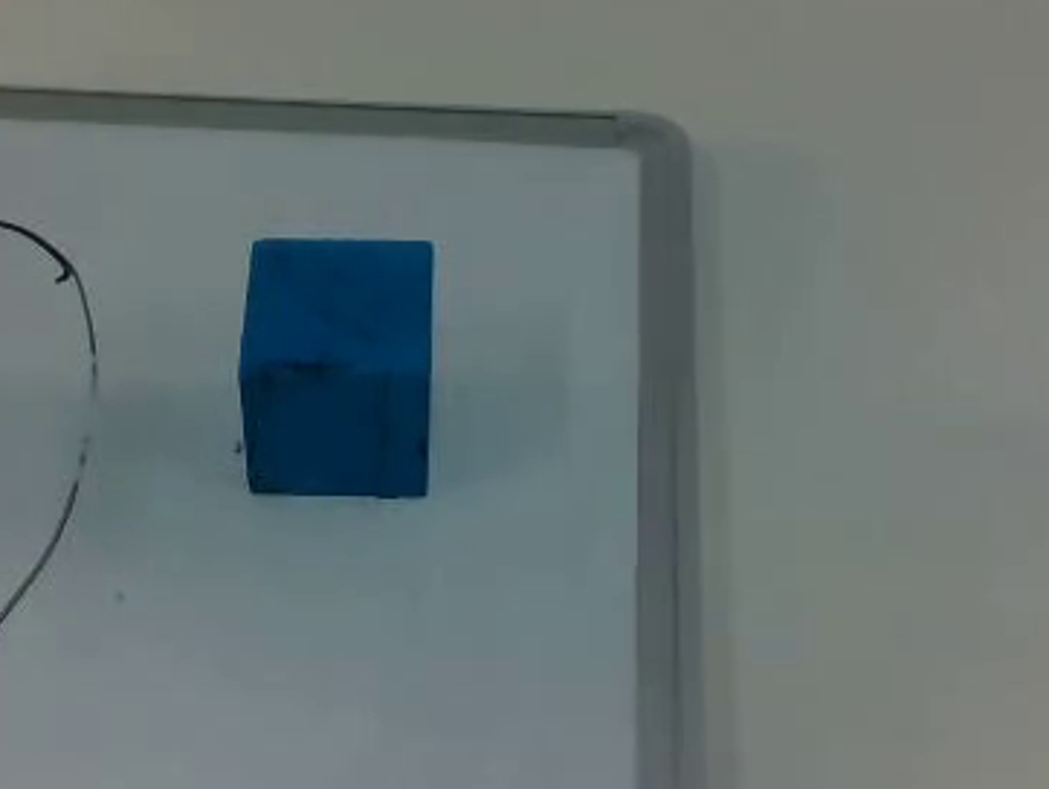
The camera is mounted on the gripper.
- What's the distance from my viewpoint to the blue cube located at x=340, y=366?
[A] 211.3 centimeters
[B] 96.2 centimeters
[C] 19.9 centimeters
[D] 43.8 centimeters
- D
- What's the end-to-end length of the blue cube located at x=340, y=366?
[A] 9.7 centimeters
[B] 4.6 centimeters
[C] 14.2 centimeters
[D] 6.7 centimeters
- D
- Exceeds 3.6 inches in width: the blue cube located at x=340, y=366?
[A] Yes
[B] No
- B
